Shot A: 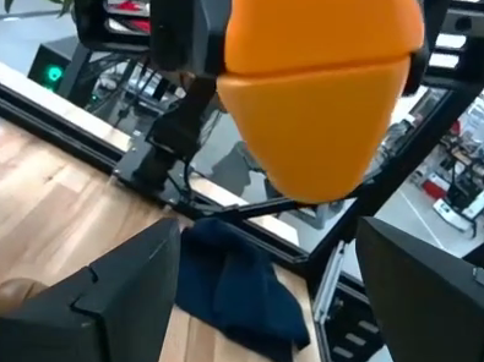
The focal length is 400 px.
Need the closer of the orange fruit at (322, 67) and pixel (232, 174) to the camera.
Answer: The orange fruit at (322, 67) sits closer.
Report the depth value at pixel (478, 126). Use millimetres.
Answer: I'd say 4312 millimetres.
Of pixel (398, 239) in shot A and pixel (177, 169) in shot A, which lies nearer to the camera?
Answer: It looks like pixel (398, 239) in shot A is nearer.
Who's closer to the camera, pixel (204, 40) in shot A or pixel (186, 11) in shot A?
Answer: Closer: pixel (204, 40) in shot A
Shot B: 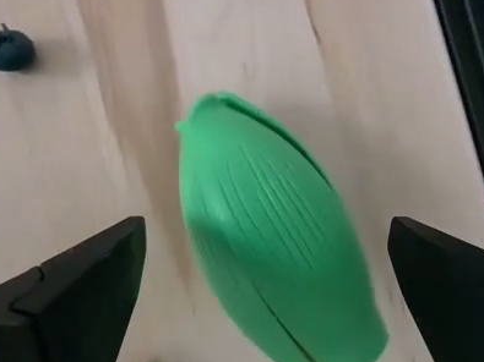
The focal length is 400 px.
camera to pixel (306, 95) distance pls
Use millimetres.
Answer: Depth: 154 millimetres.
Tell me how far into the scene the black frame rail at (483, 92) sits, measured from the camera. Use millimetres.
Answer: The camera is 163 millimetres from the black frame rail at (483, 92).
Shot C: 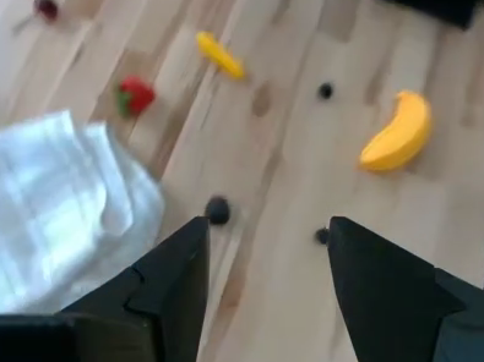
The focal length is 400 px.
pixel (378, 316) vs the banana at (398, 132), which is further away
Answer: The more distant is the banana at (398, 132).
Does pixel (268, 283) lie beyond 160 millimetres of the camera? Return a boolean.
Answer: true
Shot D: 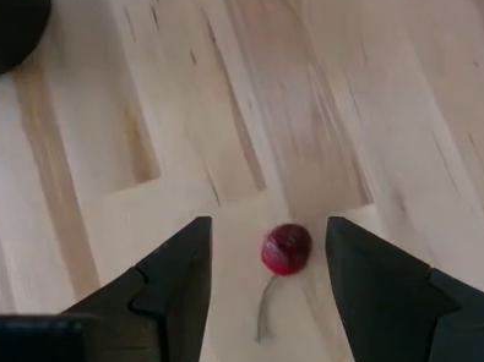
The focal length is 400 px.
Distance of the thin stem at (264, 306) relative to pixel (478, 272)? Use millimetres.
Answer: roughly 96 millimetres
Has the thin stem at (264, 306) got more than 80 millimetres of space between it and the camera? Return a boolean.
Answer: true
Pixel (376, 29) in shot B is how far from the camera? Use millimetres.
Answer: Roughly 158 millimetres from the viewpoint.
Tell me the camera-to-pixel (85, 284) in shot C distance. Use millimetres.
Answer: I'd estimate 309 millimetres.
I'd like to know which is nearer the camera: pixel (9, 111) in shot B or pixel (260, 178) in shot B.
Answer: Pixel (260, 178) in shot B is in front.
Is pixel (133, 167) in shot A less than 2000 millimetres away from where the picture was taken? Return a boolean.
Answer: true
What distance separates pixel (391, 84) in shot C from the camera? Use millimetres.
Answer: 419 millimetres, roughly.
